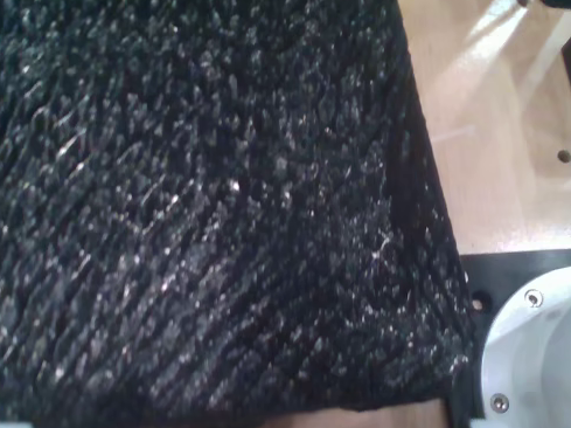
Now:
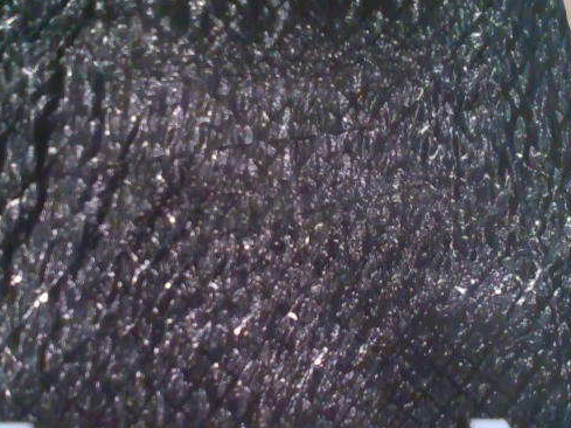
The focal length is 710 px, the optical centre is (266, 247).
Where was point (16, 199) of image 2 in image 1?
out of view
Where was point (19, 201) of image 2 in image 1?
out of view
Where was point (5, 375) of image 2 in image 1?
out of view
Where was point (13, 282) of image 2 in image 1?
out of view
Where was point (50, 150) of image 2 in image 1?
out of view
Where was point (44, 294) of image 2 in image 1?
out of view
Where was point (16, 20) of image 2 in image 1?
out of view
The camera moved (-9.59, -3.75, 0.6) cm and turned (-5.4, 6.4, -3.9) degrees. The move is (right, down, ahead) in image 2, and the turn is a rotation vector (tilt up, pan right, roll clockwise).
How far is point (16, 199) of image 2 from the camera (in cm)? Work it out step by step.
Match in image 1: out of view, so can't triangulate
Depth ≈ 21.5 cm
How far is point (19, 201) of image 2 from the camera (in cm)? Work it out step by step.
Match in image 1: out of view, so can't triangulate
Depth ≈ 21.5 cm
